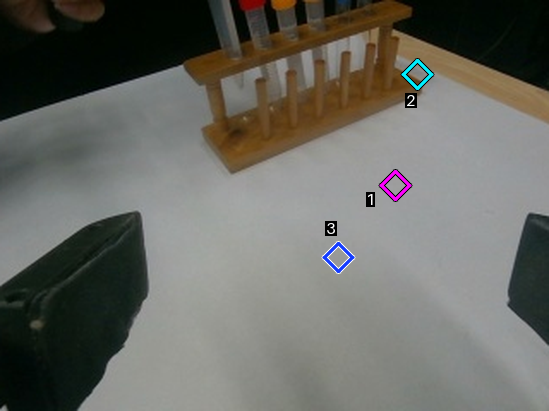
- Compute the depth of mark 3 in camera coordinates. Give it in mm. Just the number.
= 272
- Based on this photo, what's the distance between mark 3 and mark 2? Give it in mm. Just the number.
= 296
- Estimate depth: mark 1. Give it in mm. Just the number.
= 318
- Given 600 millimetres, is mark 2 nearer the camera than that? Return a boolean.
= true
